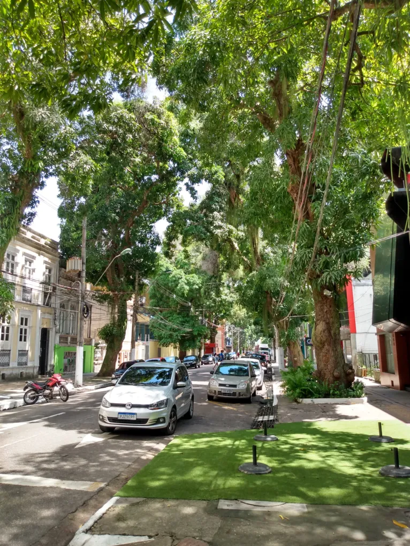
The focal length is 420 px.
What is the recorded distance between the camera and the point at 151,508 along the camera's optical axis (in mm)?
4738

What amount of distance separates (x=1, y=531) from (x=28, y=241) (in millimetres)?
25016

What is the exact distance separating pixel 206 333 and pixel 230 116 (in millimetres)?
31255

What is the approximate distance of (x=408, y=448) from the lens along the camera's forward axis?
7.39m

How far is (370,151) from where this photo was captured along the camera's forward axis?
977 cm

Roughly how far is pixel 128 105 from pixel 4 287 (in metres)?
12.2

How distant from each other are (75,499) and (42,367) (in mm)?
26328

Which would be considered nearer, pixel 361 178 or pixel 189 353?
pixel 361 178

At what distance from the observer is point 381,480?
18.3ft

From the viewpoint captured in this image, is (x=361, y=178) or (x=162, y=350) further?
(x=162, y=350)

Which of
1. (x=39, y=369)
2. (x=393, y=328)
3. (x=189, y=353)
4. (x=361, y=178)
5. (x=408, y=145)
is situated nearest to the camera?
(x=408, y=145)

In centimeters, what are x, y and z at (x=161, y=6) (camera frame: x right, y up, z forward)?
(-48, 292, 464)

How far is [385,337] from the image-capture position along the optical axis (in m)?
21.8

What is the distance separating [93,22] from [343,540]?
769 centimetres

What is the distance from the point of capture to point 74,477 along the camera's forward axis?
6.04 meters

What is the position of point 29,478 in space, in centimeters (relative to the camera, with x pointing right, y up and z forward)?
(-246, -288, 593)

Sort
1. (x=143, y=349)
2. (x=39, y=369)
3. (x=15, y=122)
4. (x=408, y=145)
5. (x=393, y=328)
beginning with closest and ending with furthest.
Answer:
1. (x=408, y=145)
2. (x=15, y=122)
3. (x=393, y=328)
4. (x=39, y=369)
5. (x=143, y=349)

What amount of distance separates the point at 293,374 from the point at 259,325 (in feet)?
99.0

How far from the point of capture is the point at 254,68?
1014 centimetres

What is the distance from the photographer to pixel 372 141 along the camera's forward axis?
754 centimetres

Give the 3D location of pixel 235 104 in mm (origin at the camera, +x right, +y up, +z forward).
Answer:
(971, 5405, 13633)

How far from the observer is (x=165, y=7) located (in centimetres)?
452

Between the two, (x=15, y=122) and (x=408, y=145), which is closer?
(x=408, y=145)
